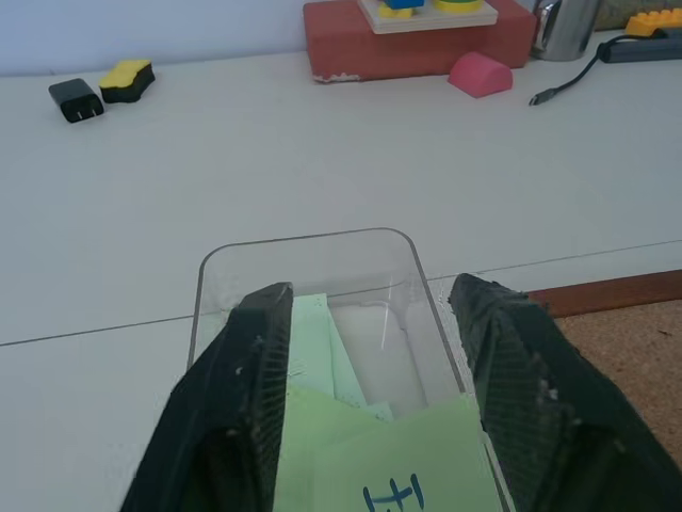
> Can you tell how far the green note at [404, 469] is from the camera? In cm, please. Digits only. Write N/A for anything that's not in the picture.
17.2
